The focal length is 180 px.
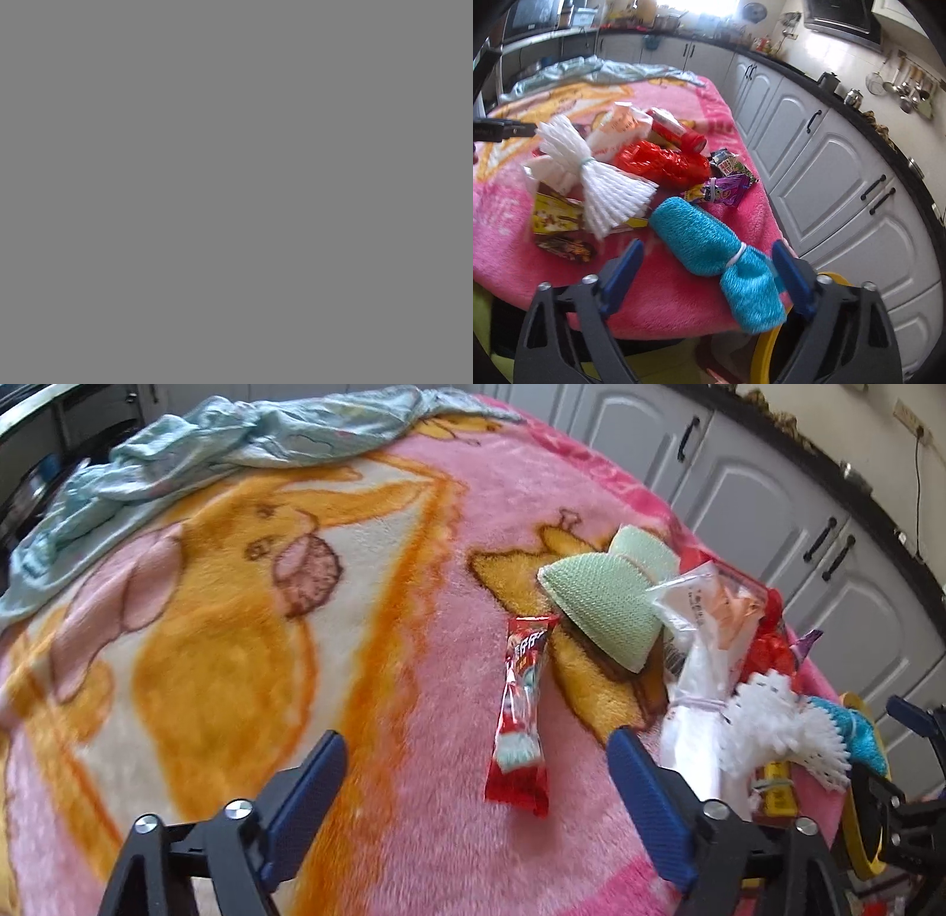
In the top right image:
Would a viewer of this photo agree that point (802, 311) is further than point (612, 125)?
No

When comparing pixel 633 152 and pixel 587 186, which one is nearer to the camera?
pixel 587 186

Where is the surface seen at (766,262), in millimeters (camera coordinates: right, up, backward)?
(52, -60, -147)

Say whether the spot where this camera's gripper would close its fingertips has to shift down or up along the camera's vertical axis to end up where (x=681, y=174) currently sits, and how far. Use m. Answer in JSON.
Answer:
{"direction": "up", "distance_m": 0.057}

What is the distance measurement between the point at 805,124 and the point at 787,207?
1.379ft

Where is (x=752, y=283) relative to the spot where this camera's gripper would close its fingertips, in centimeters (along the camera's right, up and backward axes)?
(3.5, -3.6, -0.2)

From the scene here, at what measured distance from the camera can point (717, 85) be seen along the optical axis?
5.097 ft

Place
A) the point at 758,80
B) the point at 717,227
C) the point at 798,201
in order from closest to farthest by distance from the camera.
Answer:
the point at 717,227 → the point at 798,201 → the point at 758,80

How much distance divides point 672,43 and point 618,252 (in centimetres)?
169.5

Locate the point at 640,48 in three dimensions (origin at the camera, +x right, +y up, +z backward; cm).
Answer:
(-57.8, 125.5, -109.8)

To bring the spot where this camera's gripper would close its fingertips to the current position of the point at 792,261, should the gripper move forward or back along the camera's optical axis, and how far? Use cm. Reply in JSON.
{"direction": "back", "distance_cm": 4.1}

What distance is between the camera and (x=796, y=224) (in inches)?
31.08

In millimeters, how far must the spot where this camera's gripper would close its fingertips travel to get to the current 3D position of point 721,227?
33

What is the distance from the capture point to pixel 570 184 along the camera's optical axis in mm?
147

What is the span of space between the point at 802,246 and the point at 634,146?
818 millimetres

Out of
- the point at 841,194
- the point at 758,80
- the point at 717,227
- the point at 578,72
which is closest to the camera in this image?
the point at 717,227

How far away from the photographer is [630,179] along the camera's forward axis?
14.2 cm

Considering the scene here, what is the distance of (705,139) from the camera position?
214mm

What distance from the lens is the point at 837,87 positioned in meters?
0.931

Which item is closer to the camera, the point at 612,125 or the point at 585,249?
the point at 585,249

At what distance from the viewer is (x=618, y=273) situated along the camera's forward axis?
0.076 m

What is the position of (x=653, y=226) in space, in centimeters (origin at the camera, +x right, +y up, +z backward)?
(-5.2, -3.1, -16.6)

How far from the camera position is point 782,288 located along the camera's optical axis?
0.435ft

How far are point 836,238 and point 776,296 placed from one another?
0.634 metres

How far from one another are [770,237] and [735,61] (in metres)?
1.688

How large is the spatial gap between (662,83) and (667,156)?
0.429 m

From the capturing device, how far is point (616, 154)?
18.2 cm
